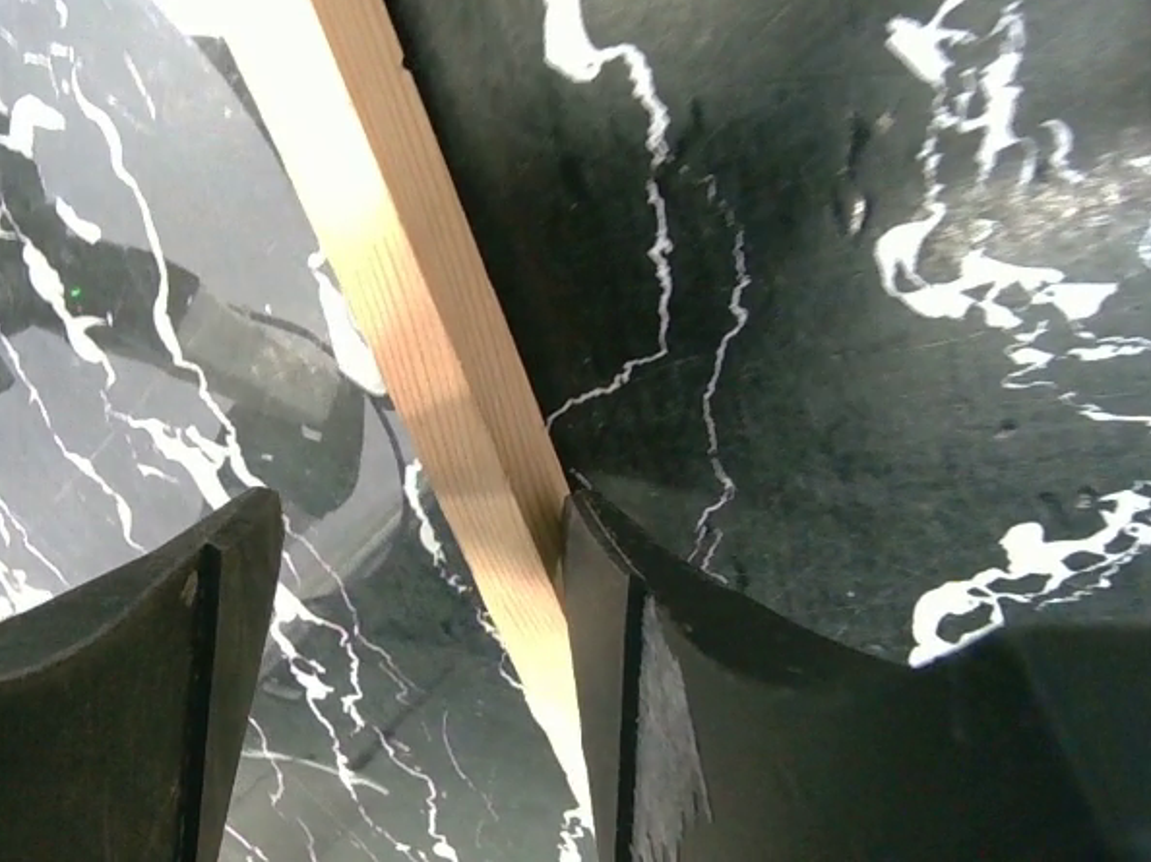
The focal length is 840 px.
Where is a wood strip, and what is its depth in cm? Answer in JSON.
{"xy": [305, 18], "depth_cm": 11.1}
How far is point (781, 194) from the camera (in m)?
0.125
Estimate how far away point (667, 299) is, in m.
0.140
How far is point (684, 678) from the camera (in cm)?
6.9
